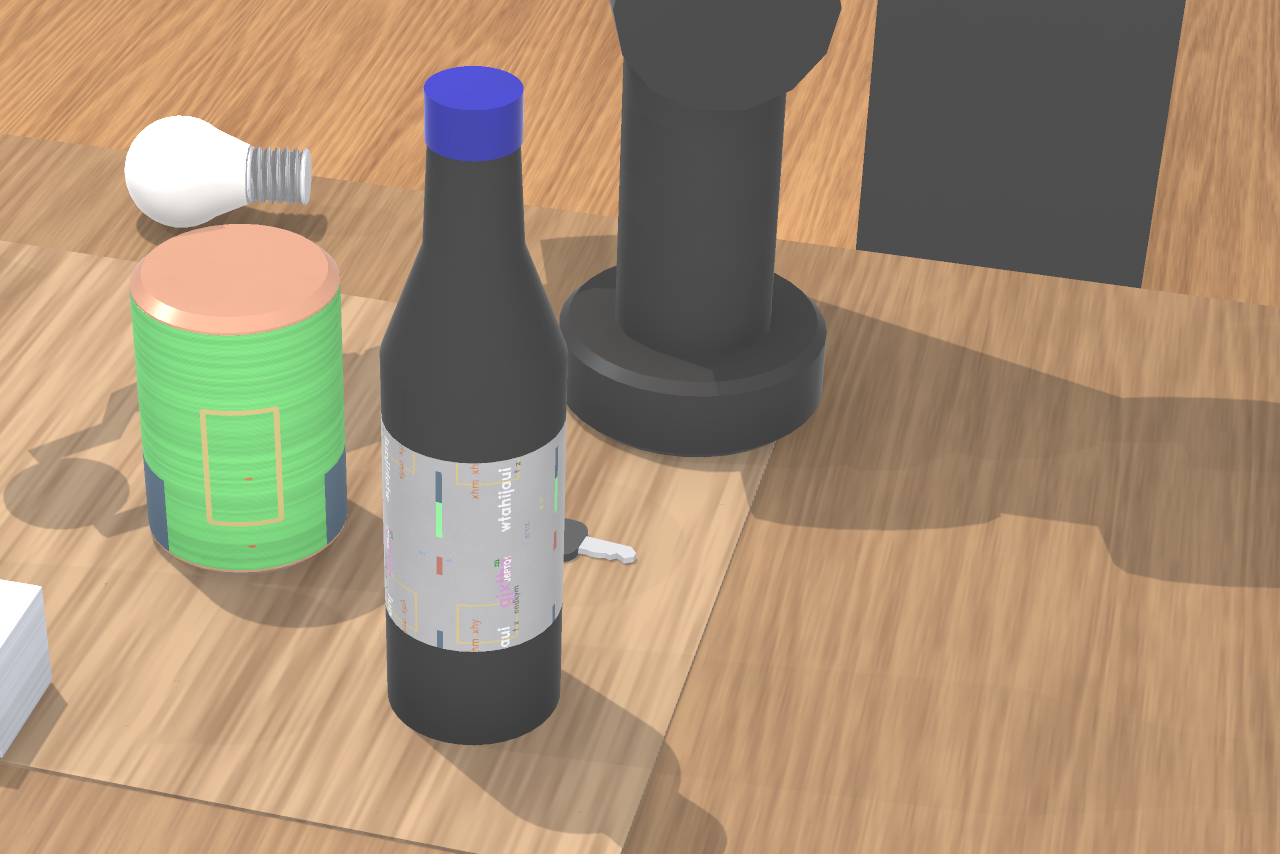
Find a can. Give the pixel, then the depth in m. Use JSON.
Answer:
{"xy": [241, 397], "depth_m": 0.945}

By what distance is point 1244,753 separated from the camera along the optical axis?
92.7 cm

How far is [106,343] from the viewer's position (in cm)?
112.2

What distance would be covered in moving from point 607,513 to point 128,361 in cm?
22.1

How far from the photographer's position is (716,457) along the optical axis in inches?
41.98

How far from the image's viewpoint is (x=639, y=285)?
105.6 cm

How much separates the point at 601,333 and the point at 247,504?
17.6cm

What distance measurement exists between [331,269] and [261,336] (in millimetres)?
44

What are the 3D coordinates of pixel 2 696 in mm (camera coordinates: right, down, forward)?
(-210, 89, 893)

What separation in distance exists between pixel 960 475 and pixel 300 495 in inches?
10.36

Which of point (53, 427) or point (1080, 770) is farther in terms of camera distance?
point (53, 427)

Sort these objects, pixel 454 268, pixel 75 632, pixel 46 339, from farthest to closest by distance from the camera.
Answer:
1. pixel 46 339
2. pixel 75 632
3. pixel 454 268

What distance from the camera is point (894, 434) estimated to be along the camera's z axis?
3.566ft

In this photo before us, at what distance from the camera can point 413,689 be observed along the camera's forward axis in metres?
0.911

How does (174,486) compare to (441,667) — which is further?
(174,486)

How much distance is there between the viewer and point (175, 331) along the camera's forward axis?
934 mm

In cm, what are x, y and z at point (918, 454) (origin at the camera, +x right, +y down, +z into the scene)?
(11.1, 1.1, 107.5)

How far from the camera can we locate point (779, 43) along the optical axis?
0.977 m
